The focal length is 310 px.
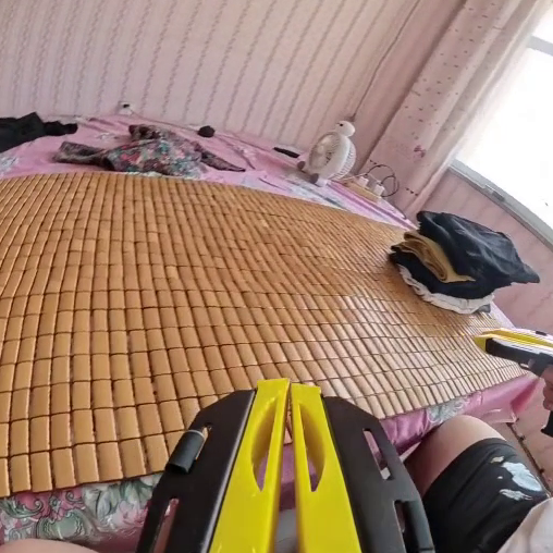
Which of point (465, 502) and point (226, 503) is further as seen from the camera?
point (465, 502)

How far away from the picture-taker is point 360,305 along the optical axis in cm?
61.1

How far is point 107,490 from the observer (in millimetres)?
207

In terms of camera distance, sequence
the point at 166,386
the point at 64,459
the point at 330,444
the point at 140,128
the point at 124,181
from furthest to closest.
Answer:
1. the point at 140,128
2. the point at 124,181
3. the point at 166,386
4. the point at 64,459
5. the point at 330,444

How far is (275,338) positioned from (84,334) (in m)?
0.26

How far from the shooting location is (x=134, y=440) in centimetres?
24.8

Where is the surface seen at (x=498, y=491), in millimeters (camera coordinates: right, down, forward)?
(260, 224, 231)

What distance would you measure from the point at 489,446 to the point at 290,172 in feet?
4.10

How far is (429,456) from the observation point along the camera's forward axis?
40.3 centimetres

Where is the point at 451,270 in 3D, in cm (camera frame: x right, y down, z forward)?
(43.8, -3.9, 71.8)

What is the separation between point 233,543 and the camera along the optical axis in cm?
4.9

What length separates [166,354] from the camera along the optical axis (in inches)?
13.88

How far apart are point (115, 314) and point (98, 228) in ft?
0.82

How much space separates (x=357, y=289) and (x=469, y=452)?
0.40 m

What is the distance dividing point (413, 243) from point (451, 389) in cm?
45.6

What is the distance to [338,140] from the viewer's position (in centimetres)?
128.3

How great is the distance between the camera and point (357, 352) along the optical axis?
482mm

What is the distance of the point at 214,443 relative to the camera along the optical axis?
0.08m

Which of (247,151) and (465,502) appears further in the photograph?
(247,151)

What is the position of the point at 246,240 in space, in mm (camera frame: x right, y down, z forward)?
(-64, -80, 677)

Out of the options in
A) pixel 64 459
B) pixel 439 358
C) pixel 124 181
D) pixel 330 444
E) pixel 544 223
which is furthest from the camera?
pixel 544 223

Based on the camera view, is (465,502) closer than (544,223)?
Yes

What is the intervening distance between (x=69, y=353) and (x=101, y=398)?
7.7 cm
